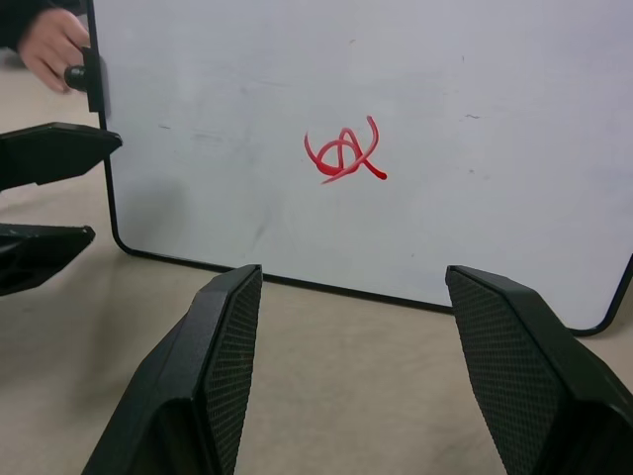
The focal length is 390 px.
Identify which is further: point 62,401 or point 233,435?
point 62,401

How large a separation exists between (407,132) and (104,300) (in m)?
0.20

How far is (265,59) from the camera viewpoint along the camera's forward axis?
196 mm

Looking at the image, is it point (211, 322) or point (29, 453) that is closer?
point (211, 322)

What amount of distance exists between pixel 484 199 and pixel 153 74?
18.8cm

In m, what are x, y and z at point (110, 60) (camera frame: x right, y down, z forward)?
(-0.111, -0.097, 0.213)

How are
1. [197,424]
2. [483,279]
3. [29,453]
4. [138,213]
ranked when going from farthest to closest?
[138,213], [29,453], [483,279], [197,424]

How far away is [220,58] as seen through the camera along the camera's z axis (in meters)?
0.20

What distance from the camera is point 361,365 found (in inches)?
8.04

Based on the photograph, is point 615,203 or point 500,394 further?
point 615,203

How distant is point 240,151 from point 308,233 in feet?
0.19

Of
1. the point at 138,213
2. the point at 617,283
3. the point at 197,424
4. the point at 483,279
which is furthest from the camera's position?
the point at 138,213

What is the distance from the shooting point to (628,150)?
0.592 ft

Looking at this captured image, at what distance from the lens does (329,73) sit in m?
0.19

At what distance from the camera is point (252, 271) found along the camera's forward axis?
9.5cm

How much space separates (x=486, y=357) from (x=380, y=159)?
13.7 cm

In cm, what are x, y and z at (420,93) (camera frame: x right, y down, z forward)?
(5.3, -6.9, 18.7)

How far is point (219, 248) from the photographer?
24.3cm

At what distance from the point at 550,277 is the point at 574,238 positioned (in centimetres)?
2.4

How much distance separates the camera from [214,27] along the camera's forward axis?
0.640 feet

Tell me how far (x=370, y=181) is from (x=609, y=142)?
0.11 m

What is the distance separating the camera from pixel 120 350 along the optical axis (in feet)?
0.67

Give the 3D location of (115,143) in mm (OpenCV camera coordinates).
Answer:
(-109, -52, 216)
